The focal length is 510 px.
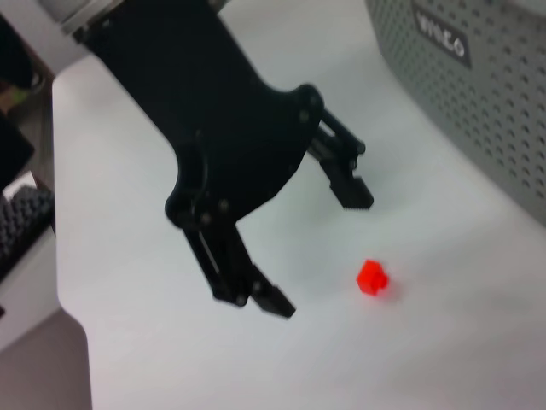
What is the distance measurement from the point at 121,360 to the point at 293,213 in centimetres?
15.5

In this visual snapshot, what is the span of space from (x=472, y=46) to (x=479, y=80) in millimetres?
20

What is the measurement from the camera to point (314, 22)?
51.9 centimetres

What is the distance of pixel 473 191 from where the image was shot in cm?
32.8

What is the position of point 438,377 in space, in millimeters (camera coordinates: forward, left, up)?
(269, -83, -87)

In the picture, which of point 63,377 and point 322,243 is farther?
point 63,377

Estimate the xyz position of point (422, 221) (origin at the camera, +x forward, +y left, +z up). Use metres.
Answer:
(0.329, -0.092, -0.009)

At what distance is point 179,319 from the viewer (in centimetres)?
35.6

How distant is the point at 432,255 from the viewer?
0.312 m

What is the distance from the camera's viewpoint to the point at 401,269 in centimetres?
31.4

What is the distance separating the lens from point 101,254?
429mm

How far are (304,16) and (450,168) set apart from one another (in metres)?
0.267

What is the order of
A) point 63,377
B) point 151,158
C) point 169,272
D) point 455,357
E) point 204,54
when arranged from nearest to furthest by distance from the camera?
point 204,54 < point 455,357 < point 169,272 < point 151,158 < point 63,377

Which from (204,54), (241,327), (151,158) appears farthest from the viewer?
(151,158)

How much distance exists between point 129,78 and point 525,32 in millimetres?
152

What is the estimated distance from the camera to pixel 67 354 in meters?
0.655

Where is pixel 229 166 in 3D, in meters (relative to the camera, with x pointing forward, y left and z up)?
(0.199, 0.019, 0.016)

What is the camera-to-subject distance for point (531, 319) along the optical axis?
269 millimetres

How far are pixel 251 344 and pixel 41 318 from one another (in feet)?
1.617

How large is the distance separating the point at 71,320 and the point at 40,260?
0.146 m

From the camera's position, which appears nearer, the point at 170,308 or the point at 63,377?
the point at 170,308

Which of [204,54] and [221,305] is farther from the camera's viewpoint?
[221,305]

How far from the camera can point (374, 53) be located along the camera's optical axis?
1.484ft
